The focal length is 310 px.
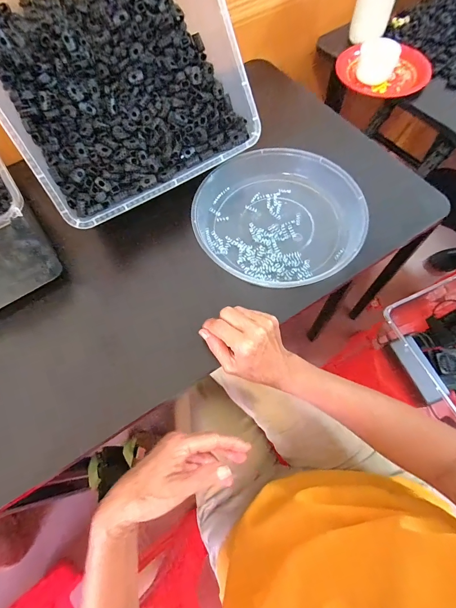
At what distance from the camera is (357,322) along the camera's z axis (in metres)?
1.206

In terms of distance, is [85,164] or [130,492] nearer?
[130,492]

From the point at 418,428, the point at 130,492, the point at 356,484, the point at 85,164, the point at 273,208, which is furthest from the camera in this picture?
the point at 273,208

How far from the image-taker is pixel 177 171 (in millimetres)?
440

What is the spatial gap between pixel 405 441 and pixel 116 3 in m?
0.665

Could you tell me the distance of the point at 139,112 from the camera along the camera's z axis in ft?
1.472

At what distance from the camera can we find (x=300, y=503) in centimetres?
37.5

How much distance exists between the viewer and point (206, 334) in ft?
1.222

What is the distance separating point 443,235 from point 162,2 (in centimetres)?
118.9

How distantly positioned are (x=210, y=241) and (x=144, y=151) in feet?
0.516

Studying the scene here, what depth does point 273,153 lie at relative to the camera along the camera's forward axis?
19.01 inches

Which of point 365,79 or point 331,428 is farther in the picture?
point 365,79

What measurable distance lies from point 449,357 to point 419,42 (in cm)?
62.5

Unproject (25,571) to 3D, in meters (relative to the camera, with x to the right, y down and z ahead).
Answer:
(-0.638, 0.842, 0.981)

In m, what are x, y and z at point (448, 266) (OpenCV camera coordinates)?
(0.874, -0.148, 1.235)

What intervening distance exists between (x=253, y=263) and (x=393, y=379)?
16.63 inches

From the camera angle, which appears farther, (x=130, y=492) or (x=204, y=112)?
(x=204, y=112)

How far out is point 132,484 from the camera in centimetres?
28.5

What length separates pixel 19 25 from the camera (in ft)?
1.327

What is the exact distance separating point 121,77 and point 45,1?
0.118m

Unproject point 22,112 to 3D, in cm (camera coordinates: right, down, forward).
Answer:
(-26.3, -24.5, 39.9)

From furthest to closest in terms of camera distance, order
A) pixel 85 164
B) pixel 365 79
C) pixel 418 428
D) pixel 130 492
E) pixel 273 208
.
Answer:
1. pixel 365 79
2. pixel 273 208
3. pixel 85 164
4. pixel 418 428
5. pixel 130 492

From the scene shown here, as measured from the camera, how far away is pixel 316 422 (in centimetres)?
42.2
